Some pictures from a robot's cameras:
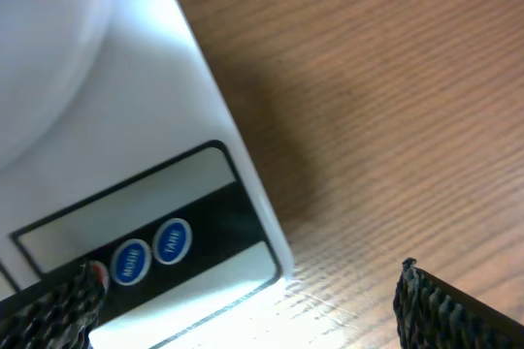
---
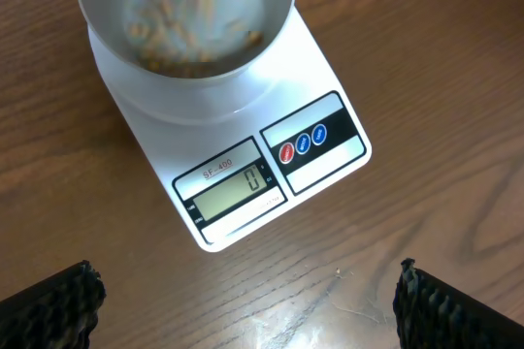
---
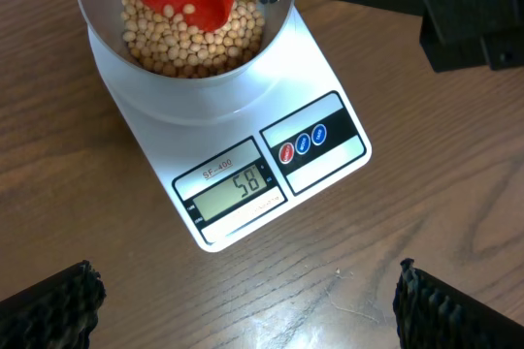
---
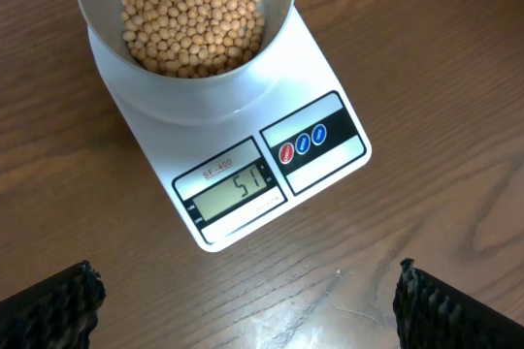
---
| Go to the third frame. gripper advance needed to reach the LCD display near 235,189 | 13.1 cm. |
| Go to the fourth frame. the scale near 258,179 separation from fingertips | 14.0 cm. |
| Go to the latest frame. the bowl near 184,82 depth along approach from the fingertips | 11.3 cm. |
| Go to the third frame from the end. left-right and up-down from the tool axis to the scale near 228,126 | Left 1.6 cm, then up 0.3 cm. |
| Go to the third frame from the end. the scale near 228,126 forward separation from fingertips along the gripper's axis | 15.0 cm. |
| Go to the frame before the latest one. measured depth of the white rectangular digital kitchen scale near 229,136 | 22.8 cm. |
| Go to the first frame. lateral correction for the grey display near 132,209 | Left 3.6 cm. |
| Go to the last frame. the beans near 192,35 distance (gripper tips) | 16.4 cm. |
